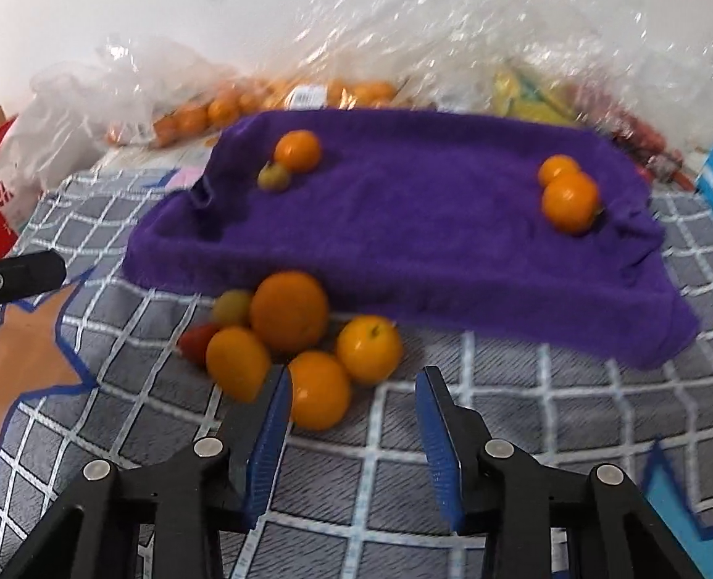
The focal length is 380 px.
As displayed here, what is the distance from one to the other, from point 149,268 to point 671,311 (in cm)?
32.3

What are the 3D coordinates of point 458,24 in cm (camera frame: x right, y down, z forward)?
(10.8, -27.6, 31.9)

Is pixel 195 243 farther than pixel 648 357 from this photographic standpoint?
Yes

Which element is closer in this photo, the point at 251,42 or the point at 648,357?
the point at 648,357

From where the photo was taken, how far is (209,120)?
0.414 metres

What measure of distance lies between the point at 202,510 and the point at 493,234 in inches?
9.32

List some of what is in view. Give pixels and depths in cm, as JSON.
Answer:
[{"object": "orange", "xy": [319, 389], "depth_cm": 16.2}]

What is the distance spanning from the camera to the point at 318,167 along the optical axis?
0.318m

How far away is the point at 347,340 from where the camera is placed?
0.174m

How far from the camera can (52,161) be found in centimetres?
43.1

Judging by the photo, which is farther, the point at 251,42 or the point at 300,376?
the point at 251,42

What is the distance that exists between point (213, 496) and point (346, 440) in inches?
4.32

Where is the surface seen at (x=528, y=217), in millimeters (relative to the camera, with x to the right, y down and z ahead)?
(125, -51, 253)

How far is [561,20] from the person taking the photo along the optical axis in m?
0.255

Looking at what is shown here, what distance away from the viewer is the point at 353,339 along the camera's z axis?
0.173 metres

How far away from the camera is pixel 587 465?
0.140 m

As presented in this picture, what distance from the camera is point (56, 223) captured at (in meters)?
0.313

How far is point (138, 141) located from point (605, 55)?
0.545 metres
